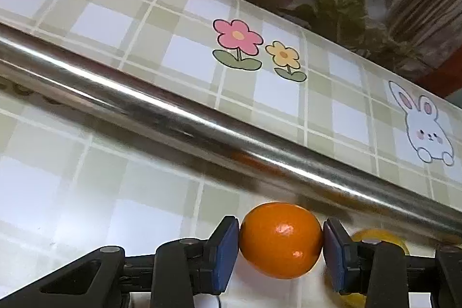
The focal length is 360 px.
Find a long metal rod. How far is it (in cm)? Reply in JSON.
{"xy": [198, 130], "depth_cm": 17.3}
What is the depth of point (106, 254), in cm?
8.9
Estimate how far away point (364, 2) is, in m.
0.476
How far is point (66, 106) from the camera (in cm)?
16.4
